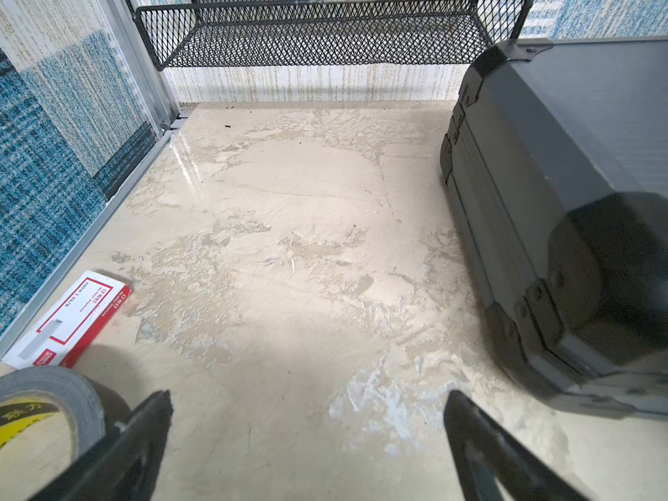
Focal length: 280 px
Is it the case that the surface at <200, 258> is closer to the camera than the surface at <265, 428>? True or false?
false
What depth would a depth sensor at the camera report for the red-and-white box at pixel <71, 320> in cm?
17.5 centimetres
I wonder if the surface at <421, 173> is further away from the camera than the surface at <428, 298>. True or false?
true
